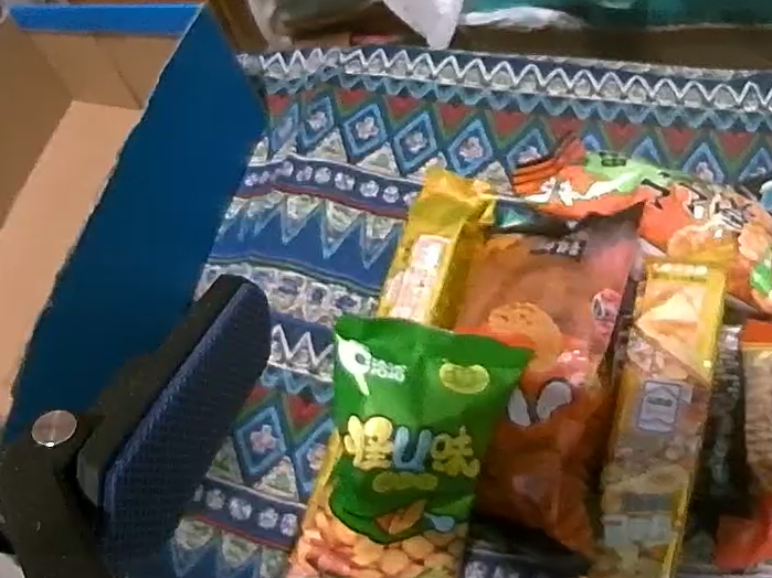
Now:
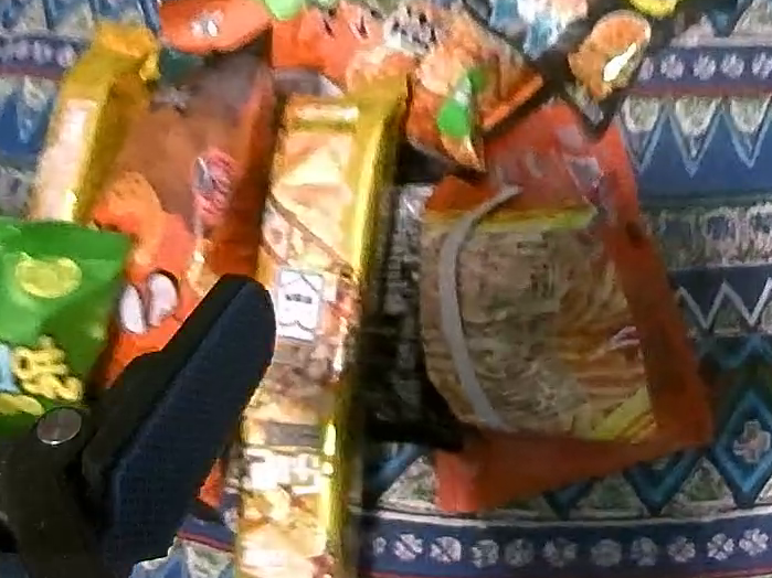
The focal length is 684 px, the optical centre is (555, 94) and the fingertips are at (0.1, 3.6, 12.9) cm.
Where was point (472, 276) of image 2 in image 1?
out of view
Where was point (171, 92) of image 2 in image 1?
[558, 241]
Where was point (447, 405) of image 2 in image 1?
[756, 479]
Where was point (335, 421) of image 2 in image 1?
[687, 490]
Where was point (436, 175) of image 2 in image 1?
[741, 318]
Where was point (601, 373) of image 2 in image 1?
out of view
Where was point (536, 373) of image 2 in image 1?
out of view
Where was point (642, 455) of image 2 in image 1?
out of view
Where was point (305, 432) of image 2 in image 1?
[659, 500]
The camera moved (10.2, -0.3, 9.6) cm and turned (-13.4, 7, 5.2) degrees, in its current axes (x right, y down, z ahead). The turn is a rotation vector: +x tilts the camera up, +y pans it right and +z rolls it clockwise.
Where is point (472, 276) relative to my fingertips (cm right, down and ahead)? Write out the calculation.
Same point in image 1: out of view, so can't triangulate
Estimated depth ≈ 18.6 cm
Right of the camera ≈ -2.3 cm
Down from the camera ≈ 5.1 cm
Offset = (right, down, depth) - fingertips = (-2.3, 5.1, 18.6) - (0.1, 3.6, 12.9) = (-2.4, 1.5, 5.7) cm
Is that point where the fingertips would close? no
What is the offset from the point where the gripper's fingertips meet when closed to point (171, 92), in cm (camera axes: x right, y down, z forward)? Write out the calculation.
Same point in image 1: (558, 241)
Lens distortion: too large to triangulate
Estimated depth ≈ 21.5 cm
Right of the camera ≈ -13.6 cm
Down from the camera ≈ -0.1 cm
Offset = (right, down, depth) - fingertips = (-13.6, -0.1, 21.5) - (0.1, 3.6, 12.9) = (-13.7, -3.7, 8.6) cm
Is that point where the fingertips would close? no
